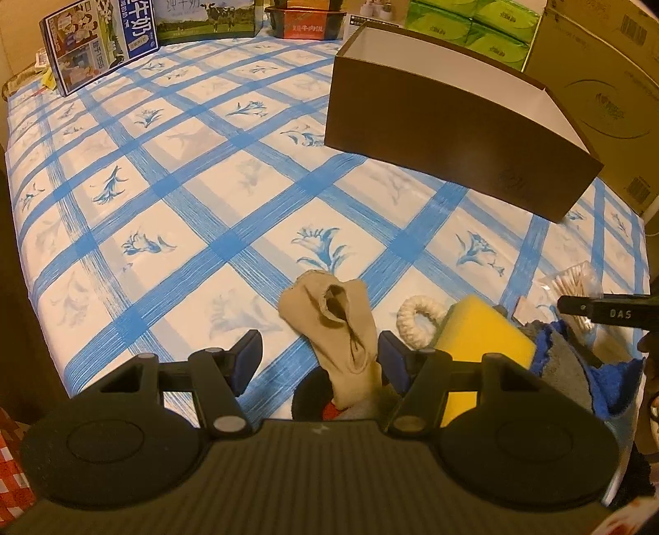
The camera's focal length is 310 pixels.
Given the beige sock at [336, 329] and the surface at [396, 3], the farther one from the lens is the surface at [396, 3].
